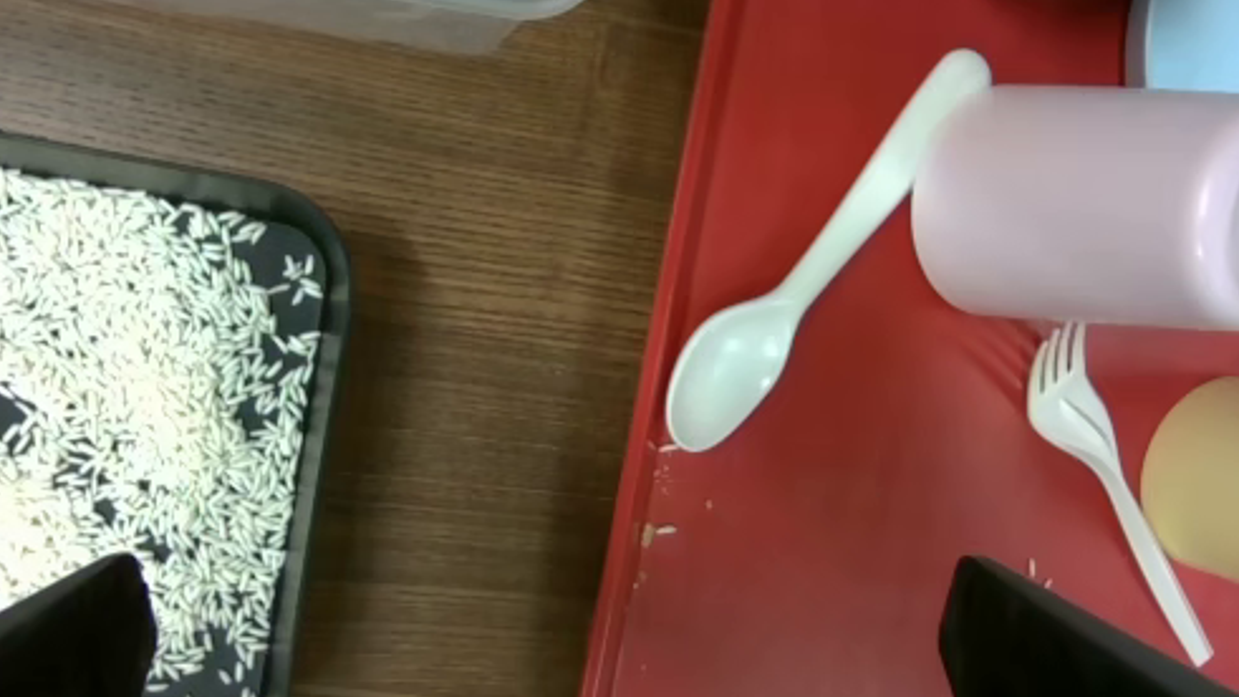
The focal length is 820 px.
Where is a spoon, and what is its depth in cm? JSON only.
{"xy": [735, 354], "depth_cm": 26.2}
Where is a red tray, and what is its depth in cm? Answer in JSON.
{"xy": [886, 473], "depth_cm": 28.3}
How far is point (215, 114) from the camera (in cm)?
23.6
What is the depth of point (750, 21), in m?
0.259
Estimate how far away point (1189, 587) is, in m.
0.310
